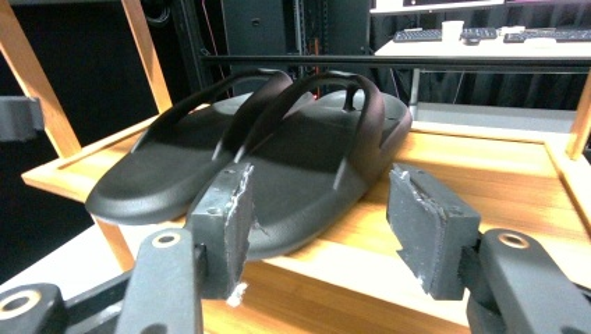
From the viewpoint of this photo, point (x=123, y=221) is 19 cm away.
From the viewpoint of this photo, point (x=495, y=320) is 6 cm away.
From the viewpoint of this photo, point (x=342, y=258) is 17 cm away.
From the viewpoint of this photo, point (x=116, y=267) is 43 cm away.
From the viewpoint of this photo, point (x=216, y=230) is 7 cm away.
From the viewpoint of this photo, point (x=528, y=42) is 109 cm away.
